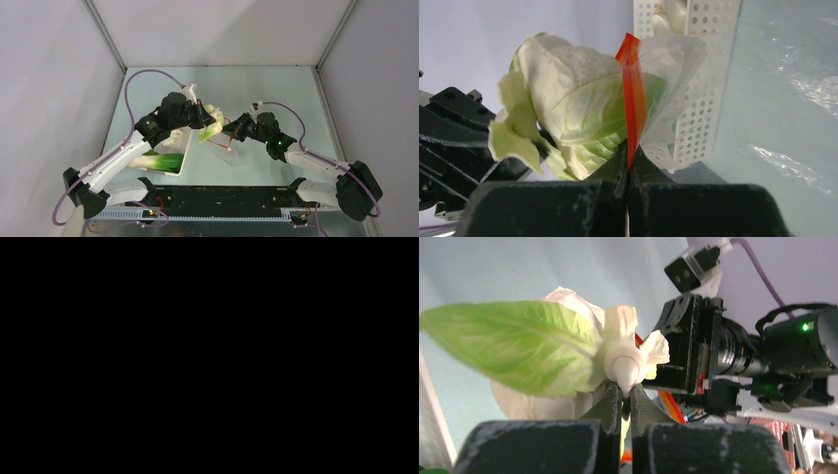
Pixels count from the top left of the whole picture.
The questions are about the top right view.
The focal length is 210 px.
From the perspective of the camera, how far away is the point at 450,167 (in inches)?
6.79

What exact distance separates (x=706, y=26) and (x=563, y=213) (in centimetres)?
29.2

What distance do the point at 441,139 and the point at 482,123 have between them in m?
0.028

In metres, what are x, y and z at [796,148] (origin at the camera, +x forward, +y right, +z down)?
(0.234, 0.185, 0.032)

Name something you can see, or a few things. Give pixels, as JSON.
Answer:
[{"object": "zipper", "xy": [634, 99]}, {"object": "zip-top bag", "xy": [676, 64]}]

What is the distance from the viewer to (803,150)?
0.227m

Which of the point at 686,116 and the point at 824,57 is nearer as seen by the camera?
the point at 824,57

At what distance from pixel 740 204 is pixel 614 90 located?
94mm

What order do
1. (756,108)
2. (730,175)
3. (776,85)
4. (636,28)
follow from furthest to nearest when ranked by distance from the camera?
(636,28)
(730,175)
(756,108)
(776,85)

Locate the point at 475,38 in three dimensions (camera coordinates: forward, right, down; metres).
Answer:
(0.592, -0.437, -0.229)

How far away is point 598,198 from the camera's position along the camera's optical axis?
3.4cm

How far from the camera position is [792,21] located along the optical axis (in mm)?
216

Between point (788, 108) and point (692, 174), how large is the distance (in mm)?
272

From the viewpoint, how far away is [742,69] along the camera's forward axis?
290mm

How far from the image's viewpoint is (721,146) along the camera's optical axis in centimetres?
36.2

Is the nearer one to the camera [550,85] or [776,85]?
[550,85]

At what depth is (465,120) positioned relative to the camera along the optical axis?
0.558ft

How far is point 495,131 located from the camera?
12.5 centimetres
